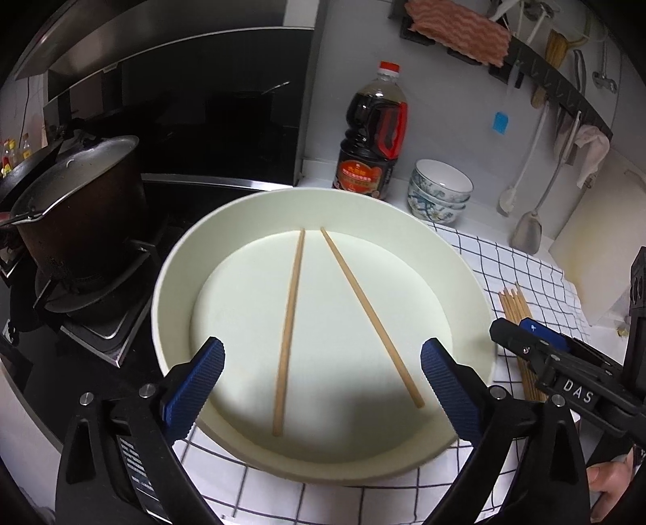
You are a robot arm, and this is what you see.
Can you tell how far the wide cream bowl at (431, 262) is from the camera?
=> 27.0cm.
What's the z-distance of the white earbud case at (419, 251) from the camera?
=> No white earbud case in view.
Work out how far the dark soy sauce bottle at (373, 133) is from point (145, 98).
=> 44.9cm.
